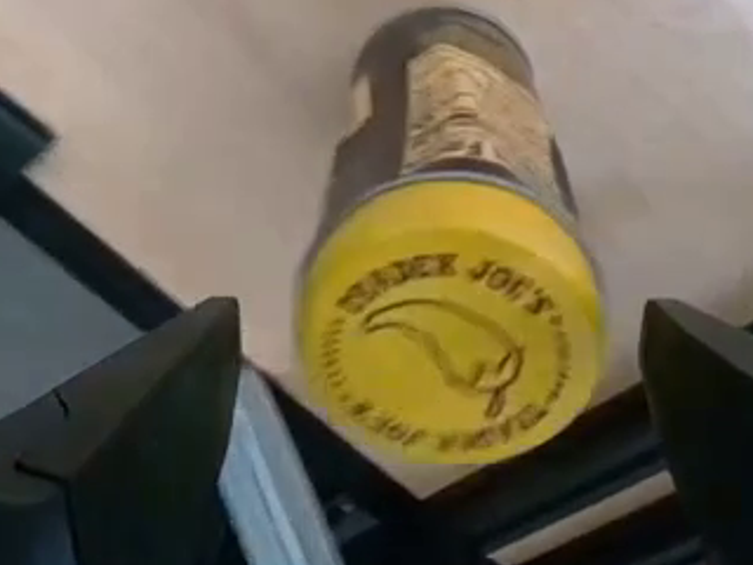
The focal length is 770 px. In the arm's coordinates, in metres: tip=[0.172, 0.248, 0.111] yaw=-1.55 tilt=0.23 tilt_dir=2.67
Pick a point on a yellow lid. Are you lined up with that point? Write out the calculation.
Yellow lid: at (450, 328)
Going straight down, the gripper lands at: (440, 302)
Error right in the image: about 0.001 m
Error up in the image: about -0.004 m
Image right, in the arm's axes = (cos(yaw), sin(yaw)) = (cos(-1.55), sin(-1.55)) = (0.021, -1.000)
Image up, in the arm's axes = (-sin(yaw), cos(yaw)) = (1.000, 0.021)
Move = error right * image right + error up * image up = 0.001 * (0.021, -1.000) + (-0.004) * (1.000, 0.021) = (-0.004, -0.001) m
New position = tip + move = (0.172, 0.248) + (-0.004, -0.001) = (0.168, 0.247) m
Distance to move = sqrt((-0.004)^2 + (-0.001)^2) = 0.004 m
Lined up (within 0.02 m)? 0.004 < 0.02, so yes
